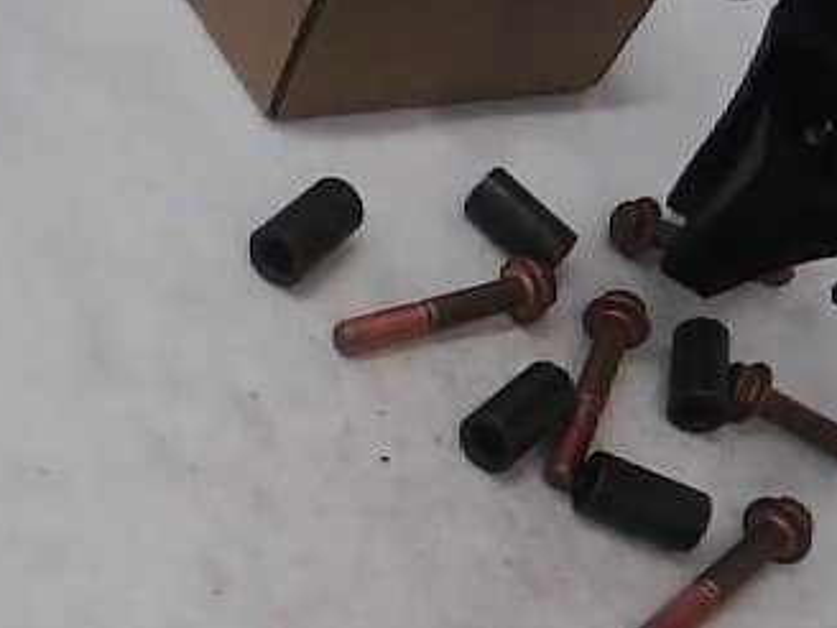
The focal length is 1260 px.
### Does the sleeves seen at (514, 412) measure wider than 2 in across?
No

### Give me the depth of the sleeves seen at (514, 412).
32.5 cm

